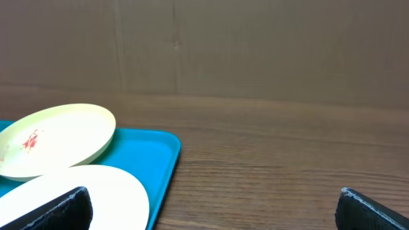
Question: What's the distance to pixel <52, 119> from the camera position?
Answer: 19.0 in.

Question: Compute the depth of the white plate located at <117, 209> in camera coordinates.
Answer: 12.3 in.

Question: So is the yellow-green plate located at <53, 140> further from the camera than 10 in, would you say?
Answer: Yes.

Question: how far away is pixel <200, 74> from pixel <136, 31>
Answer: 7.1 in.

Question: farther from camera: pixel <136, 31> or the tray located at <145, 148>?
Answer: Pixel <136, 31>.

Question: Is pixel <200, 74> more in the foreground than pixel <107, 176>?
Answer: No.

